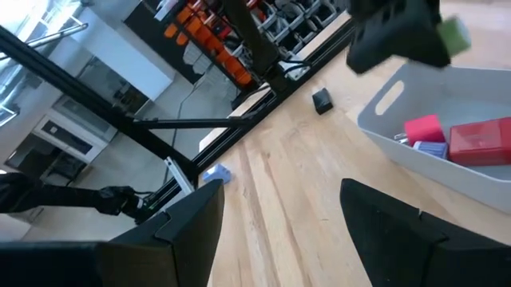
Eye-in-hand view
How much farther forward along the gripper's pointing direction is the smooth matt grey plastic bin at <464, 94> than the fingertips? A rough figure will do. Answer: 25 cm or so.
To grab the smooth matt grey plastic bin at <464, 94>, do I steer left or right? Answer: Right.
